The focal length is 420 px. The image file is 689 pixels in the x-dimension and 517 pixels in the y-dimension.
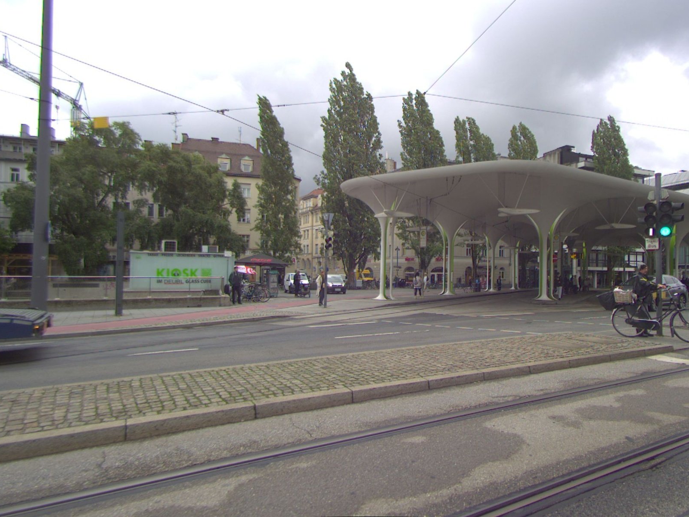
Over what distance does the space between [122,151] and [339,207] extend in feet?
81.2

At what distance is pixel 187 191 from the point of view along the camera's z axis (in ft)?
165

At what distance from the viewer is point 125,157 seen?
1844 inches

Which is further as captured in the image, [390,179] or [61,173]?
[61,173]

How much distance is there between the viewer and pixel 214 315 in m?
13.4

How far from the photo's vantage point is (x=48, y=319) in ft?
24.5

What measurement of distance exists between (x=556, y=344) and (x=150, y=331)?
9.36 metres

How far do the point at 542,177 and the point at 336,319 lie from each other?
15.6 m

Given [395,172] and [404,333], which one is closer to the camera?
[404,333]

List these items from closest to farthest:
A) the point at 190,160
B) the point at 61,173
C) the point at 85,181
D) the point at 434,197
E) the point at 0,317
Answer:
1. the point at 0,317
2. the point at 434,197
3. the point at 61,173
4. the point at 85,181
5. the point at 190,160

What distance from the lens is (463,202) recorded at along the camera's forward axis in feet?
105

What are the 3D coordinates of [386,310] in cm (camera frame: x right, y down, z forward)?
(171, 201, 1690)

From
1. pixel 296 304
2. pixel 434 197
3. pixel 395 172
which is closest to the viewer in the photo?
pixel 296 304

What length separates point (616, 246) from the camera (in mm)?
67025

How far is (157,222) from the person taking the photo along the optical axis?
156 ft

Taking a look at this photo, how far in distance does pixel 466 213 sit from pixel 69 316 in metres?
30.5

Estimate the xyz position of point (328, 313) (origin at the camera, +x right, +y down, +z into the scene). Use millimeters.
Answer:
(-560, 1950, 15603)

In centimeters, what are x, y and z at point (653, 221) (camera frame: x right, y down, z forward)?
(750, -87, 987)

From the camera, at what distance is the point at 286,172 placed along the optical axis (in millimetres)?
54305

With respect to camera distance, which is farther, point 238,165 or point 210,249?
point 238,165

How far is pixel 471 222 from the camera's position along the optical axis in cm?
4301

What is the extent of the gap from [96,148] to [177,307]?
36369 millimetres

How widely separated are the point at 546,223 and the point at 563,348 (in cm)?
2199
